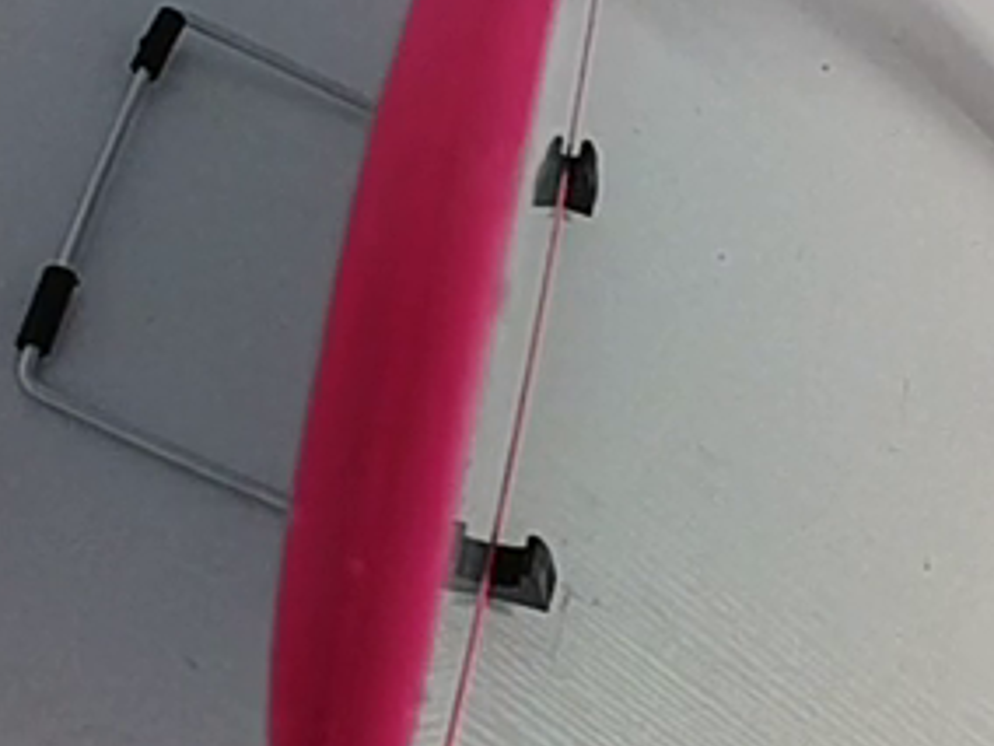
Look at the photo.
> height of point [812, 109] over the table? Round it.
It's 0.00 meters up.
